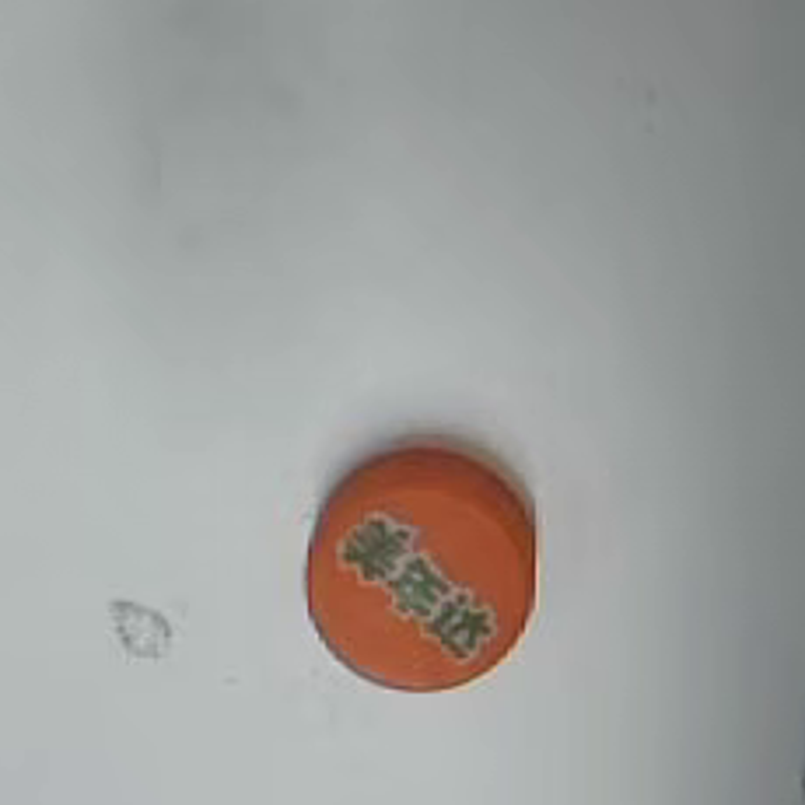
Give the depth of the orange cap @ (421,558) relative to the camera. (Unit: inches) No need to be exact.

Its depth is about 8 in.

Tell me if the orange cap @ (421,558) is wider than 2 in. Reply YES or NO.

NO

